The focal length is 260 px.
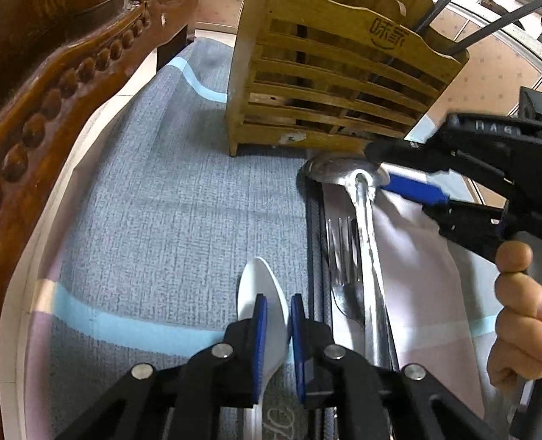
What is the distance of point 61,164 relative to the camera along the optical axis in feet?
0.250

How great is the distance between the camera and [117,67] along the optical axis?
0.332 ft

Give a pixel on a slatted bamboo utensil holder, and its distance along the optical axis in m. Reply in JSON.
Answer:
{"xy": [342, 81], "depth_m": 0.139}

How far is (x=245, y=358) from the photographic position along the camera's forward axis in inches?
2.97

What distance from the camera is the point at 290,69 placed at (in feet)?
0.424

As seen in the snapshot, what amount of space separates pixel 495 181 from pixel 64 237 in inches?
9.26

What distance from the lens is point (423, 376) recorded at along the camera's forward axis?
0.189 ft

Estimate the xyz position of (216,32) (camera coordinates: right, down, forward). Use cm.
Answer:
(-35.0, -118.5, 130.7)

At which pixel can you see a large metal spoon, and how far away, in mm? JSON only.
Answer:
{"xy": [367, 242], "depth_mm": 153}

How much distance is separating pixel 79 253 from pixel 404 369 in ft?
0.496

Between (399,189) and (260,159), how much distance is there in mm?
114

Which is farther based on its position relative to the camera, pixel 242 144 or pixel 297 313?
pixel 242 144

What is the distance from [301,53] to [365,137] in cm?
9.4

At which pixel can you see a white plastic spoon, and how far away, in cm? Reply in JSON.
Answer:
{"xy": [255, 280], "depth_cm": 13.6}

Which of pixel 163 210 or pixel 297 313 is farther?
pixel 163 210

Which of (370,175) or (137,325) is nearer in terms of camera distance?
(137,325)

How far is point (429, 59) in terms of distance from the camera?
0.394ft

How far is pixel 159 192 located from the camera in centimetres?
15.3

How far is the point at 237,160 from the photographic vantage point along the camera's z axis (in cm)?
18.6

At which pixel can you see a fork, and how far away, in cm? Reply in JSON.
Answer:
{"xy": [342, 271], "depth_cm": 15.7}

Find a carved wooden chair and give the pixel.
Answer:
(24,114)

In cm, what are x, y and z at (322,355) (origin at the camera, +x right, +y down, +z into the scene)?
(1.7, 4.4, 7.5)
